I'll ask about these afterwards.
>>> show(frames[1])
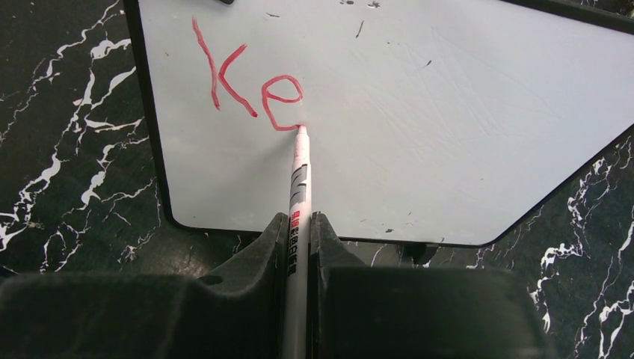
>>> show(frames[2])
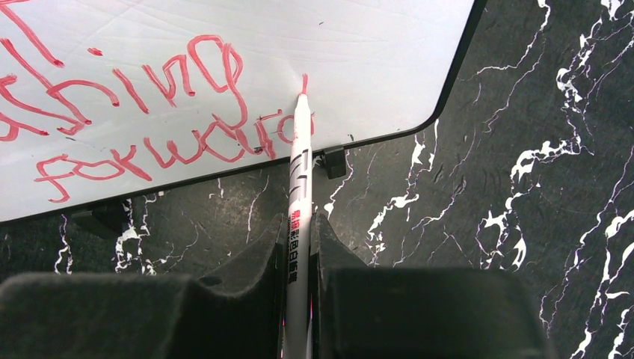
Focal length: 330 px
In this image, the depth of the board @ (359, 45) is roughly 5.1 in.
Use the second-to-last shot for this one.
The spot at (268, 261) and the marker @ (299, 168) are 3.1 in apart.
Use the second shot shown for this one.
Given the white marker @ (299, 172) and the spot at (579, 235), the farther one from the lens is the spot at (579, 235).
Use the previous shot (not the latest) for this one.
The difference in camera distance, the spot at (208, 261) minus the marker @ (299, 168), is 4.8 in.
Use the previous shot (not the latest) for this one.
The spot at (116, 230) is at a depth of 10.5 in.
